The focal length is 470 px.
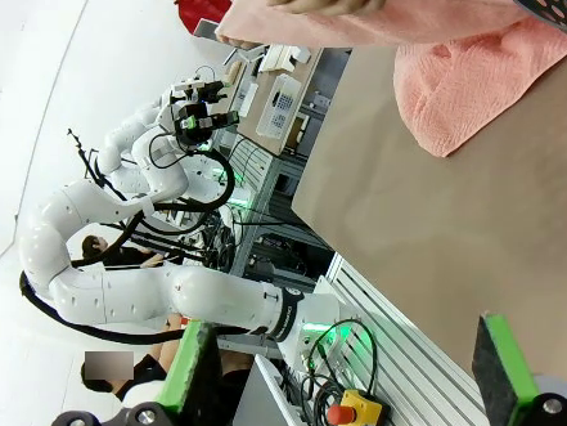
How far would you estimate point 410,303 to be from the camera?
0.636 metres

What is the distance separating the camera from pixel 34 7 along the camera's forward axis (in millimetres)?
3075

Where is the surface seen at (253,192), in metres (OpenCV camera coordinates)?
(-0.130, -0.089, 2.033)

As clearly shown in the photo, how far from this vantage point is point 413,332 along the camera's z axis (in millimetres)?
819

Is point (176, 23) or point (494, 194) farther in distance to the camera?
point (176, 23)

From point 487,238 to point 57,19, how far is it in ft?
12.046

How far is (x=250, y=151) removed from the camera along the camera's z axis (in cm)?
225.1

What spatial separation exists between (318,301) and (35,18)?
3.373 m

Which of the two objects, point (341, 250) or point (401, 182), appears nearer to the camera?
point (401, 182)

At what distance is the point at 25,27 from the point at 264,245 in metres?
2.599

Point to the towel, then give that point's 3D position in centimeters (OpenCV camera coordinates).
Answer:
[471, 80], at (26.9, -19.2, 61.6)

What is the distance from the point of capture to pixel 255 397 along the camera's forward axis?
1266mm

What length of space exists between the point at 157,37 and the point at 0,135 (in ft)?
4.978

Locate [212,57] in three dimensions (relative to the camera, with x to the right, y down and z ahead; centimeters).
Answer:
(-58.1, -123.4, 355.7)

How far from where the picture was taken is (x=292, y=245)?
8.694 feet

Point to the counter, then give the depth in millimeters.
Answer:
[535, 222], 467 millimeters

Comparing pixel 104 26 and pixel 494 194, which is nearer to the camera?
pixel 494 194

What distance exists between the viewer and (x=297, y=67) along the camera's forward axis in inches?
76.86

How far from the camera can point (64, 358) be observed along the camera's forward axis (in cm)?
280.6
